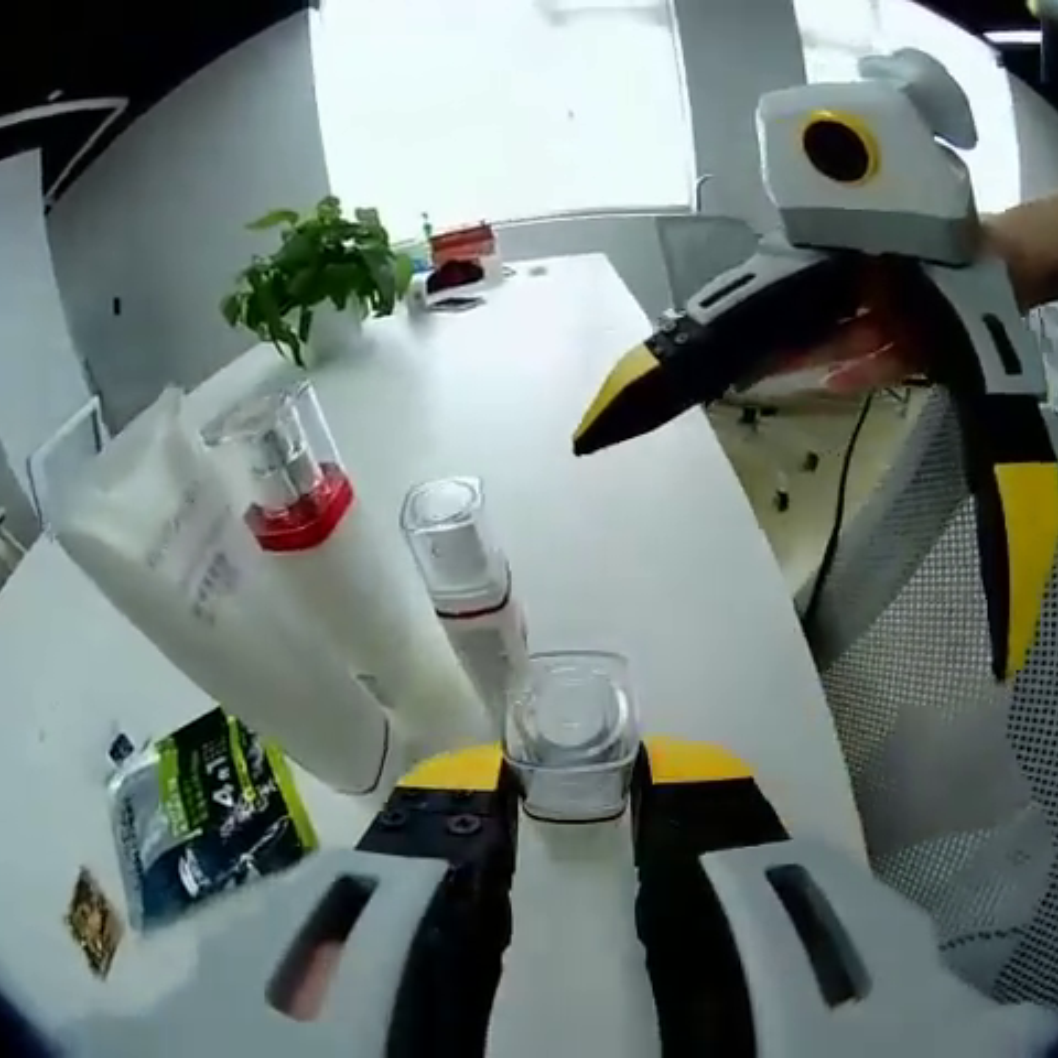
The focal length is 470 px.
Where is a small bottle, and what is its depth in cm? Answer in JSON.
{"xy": [466, 571], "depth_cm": 15.2}
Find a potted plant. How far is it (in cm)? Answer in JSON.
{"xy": [305, 298], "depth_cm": 66.5}
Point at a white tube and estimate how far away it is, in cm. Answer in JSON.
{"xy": [197, 574], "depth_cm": 9.3}
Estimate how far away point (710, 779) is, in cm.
8.0
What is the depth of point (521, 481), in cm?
37.7
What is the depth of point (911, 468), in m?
0.184
